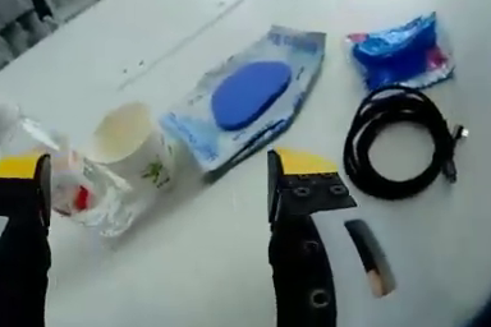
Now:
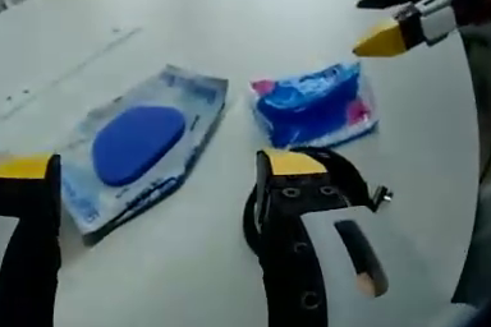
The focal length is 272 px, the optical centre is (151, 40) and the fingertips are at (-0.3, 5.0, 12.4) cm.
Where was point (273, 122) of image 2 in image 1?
[367, 66]
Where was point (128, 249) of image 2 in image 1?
[245, 183]
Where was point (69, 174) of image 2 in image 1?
[189, 126]
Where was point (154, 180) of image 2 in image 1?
[266, 123]
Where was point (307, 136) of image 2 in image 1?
[396, 79]
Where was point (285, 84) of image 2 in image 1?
[374, 36]
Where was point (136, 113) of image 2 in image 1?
[248, 68]
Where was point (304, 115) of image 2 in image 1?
[392, 61]
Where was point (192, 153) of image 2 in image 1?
[299, 98]
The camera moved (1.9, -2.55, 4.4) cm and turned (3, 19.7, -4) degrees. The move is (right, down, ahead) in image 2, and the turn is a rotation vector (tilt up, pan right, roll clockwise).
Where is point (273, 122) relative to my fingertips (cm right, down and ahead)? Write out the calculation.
Same point in image 1: (367, 66)
Lens distortion: significant, but it mostly cancels in the depth
With the camera's turn undone = (367, 66) rotated by (-3, -19.7, 4) degrees = (242, 84)
Shift in y = 84 - 122 = -38 px
Pixels from centre = 84 - 40 = 44 px
Depth = (focal length * move down - pixels from centre * move ahead) / shift = (272 * (-2.55) - 44 * 4.4) / (-38) = (-693.6 - 193.6) / (-38) = -887.2 / (-38) = 23.3 cm
Right of the camera ~ 11.7 cm
Down from the camera ~ 7.8 cm
Offset = (right, down, depth) - fingertips = (11.7, 7.8, 23.3) - (-0.3, 5.0, 12.4) = (12.0, 2.8, 10.9) cm
Would the fingertips close on that exact spot? no
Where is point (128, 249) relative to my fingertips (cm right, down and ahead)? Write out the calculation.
Same point in image 1: (245, 183)
Lens distortion: too large to triangulate
Depth ~ 17.4 cm
Right of the camera ~ -1.9 cm
Down from the camera ~ 17.2 cm
Offset = (right, down, depth) - fingertips = (-1.9, 17.2, 17.4) - (-0.3, 5.0, 12.4) = (-1.6, 12.2, 5.0) cm
Would the fingertips close on that exact spot? no
